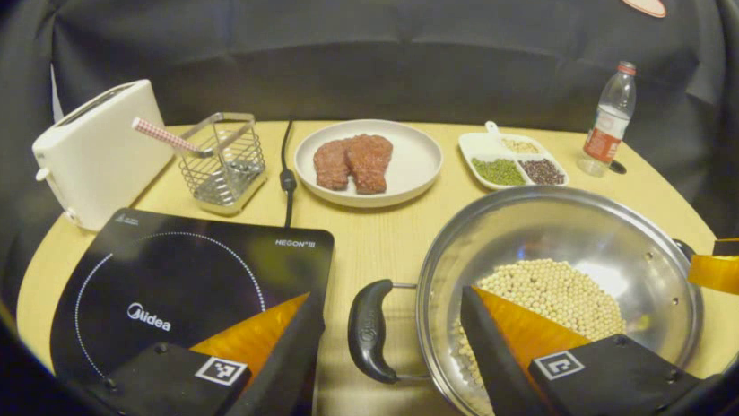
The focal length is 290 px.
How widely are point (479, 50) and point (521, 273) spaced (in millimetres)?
427

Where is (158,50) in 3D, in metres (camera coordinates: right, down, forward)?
(-0.458, -0.352, 0.394)

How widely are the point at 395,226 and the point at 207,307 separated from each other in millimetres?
227

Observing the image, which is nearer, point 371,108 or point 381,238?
point 381,238

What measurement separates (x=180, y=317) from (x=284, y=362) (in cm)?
14.2

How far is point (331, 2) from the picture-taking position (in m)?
0.364

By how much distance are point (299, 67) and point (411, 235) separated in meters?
0.392

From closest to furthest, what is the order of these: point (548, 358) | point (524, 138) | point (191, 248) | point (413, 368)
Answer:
point (548, 358), point (413, 368), point (191, 248), point (524, 138)

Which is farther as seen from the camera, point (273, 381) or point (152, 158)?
point (152, 158)

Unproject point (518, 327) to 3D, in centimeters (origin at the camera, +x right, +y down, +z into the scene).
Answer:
(6.2, 6.0, 10.1)

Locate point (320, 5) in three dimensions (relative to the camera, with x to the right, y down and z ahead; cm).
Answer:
(-9.0, -38.5, 36.9)

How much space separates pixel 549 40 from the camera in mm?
376

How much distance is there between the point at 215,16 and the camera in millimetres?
363

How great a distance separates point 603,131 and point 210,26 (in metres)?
0.743

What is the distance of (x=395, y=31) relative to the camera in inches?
15.97

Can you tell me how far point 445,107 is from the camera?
506mm

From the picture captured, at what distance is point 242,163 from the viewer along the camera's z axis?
0.345 meters

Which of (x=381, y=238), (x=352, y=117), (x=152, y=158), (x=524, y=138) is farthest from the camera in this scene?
(x=352, y=117)

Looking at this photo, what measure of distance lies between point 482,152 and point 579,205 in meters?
0.216

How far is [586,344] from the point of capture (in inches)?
2.73

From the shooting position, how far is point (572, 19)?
33.4 cm

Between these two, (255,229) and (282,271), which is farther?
(255,229)

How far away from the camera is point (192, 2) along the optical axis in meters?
0.329
